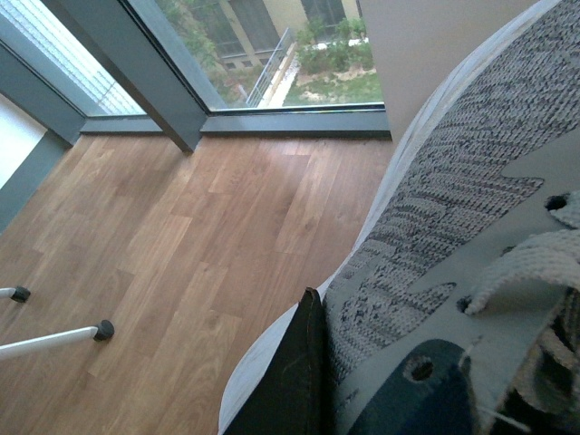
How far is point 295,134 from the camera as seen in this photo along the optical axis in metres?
1.125

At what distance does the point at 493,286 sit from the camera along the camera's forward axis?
0.203ft

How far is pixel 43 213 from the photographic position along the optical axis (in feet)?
4.960

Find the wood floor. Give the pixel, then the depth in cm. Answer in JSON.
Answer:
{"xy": [198, 236], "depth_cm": 106.1}

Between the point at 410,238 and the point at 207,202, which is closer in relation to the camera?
the point at 410,238

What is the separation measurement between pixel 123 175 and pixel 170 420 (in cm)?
97.7

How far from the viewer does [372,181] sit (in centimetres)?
91.5

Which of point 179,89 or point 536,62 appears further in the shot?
point 179,89

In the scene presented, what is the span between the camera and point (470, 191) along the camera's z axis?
8.2 centimetres

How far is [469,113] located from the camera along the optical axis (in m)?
0.100

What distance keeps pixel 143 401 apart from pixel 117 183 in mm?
876

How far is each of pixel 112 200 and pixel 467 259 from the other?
1.463 metres

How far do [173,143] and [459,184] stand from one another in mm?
1442

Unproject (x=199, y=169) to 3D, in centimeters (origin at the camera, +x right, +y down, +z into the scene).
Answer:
(-31.0, -18.5, 124.7)

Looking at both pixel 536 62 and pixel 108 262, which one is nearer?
pixel 536 62

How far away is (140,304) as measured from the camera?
100.3cm

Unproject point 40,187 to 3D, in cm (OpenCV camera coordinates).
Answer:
(-116.0, -16.5, 166.7)

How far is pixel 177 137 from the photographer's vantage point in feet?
4.181
